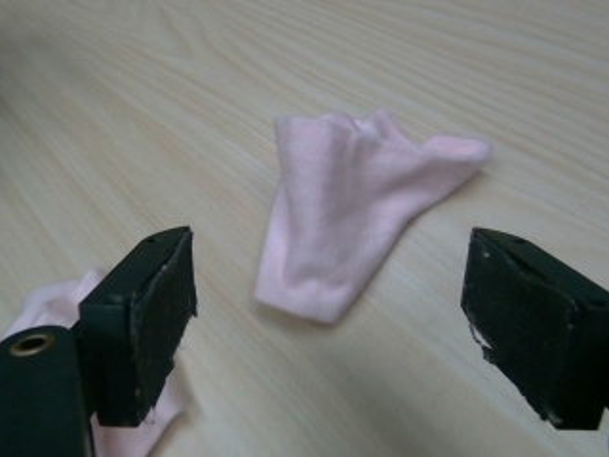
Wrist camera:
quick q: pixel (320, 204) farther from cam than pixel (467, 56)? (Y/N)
N

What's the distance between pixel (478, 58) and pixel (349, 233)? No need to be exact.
13cm

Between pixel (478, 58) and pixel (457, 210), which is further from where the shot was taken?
pixel (478, 58)

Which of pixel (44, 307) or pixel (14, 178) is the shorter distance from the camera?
pixel (44, 307)

